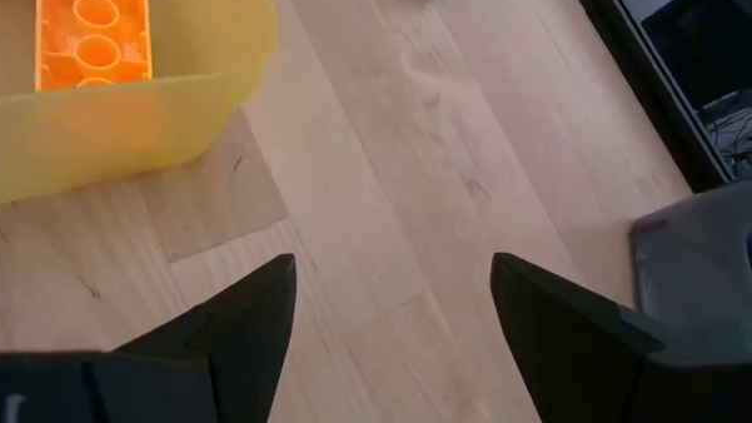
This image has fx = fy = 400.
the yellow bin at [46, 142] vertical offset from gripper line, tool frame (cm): 3.6 up
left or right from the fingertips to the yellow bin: left
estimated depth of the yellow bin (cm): 9.2
